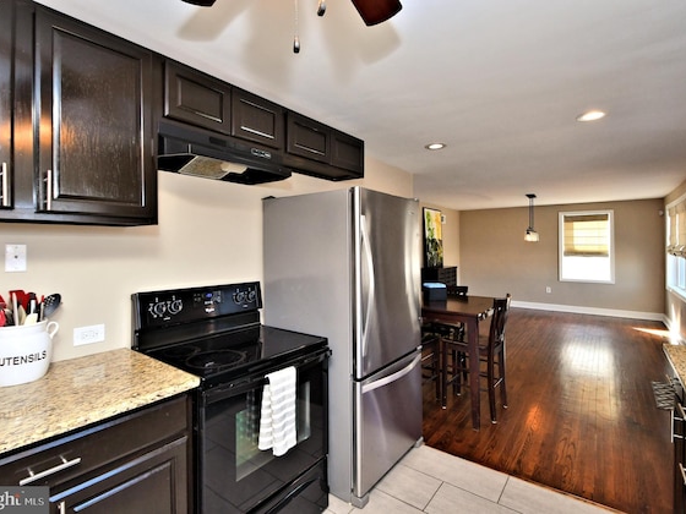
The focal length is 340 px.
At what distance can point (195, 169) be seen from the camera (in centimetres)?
178

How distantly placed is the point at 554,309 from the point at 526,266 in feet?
3.61

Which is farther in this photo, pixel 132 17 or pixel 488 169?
pixel 488 169

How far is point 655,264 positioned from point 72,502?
28.3 ft

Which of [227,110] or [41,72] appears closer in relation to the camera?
[41,72]

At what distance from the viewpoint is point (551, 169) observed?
13.1 feet

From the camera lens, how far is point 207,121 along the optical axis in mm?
1856

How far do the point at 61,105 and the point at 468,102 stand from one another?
6.80 ft

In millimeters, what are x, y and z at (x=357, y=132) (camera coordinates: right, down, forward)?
(118, -985, 2728)

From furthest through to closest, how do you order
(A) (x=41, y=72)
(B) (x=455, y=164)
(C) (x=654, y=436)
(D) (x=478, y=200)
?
1. (D) (x=478, y=200)
2. (B) (x=455, y=164)
3. (C) (x=654, y=436)
4. (A) (x=41, y=72)

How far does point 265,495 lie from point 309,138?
6.90ft

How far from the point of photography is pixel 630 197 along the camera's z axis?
6.21 m

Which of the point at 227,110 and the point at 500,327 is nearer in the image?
the point at 227,110

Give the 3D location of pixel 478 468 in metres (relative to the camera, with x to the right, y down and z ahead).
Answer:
(0.90, 1.40, 2.25)

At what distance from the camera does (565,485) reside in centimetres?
206

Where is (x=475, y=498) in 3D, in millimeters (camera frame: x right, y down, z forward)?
(776, 1405, 1971)

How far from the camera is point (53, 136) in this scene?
4.34 feet

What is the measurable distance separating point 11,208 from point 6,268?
0.36 m

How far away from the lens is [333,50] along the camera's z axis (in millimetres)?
1640

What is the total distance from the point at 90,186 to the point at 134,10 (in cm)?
72

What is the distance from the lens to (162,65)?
167 cm

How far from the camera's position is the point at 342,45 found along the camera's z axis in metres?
1.60

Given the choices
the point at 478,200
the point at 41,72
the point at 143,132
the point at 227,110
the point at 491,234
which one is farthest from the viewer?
the point at 491,234
